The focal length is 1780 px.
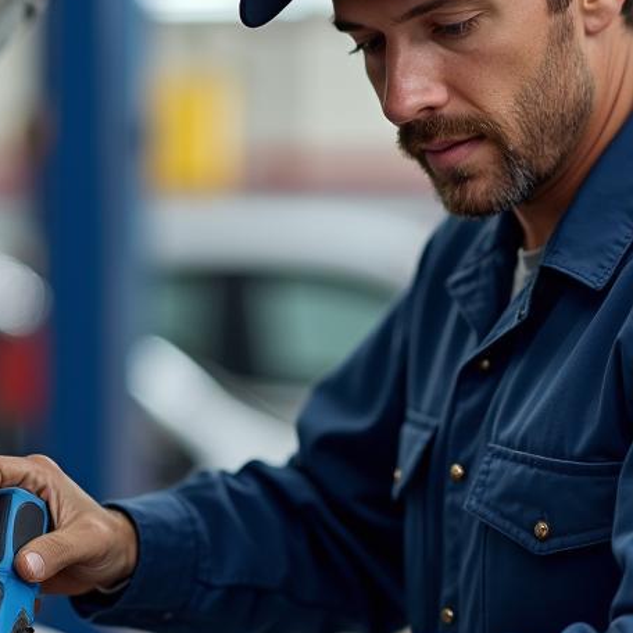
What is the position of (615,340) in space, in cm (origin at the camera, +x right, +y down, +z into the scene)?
(24, 2, 140)

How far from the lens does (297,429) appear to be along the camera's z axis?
6.40 feet

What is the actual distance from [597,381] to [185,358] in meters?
3.75

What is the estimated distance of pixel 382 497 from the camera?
1895mm

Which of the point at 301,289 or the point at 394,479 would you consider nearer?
the point at 394,479

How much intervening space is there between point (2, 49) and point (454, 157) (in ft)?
2.64

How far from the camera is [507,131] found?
4.94 ft

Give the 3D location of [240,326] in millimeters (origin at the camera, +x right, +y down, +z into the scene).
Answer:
(-246, 34, 5772)

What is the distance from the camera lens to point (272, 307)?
5.73m

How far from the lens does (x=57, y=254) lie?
13.6ft

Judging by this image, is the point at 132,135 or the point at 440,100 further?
the point at 132,135

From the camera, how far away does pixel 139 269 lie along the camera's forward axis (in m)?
4.27

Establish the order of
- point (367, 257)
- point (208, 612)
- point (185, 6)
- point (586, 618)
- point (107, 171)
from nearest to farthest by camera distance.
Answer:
point (586, 618), point (208, 612), point (107, 171), point (367, 257), point (185, 6)

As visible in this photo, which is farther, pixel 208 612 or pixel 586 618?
pixel 208 612

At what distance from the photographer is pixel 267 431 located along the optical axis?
488 centimetres

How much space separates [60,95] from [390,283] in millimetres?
1708

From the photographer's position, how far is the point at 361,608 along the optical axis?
6.31 feet

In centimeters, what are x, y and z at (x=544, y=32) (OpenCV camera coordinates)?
(19, -24, 150)

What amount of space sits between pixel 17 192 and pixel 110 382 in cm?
552

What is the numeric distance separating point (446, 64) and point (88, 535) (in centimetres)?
56

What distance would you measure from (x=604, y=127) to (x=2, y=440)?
3.71 metres

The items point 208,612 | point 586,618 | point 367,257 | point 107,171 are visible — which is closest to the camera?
point 586,618

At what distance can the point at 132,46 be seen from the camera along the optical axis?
13.7ft
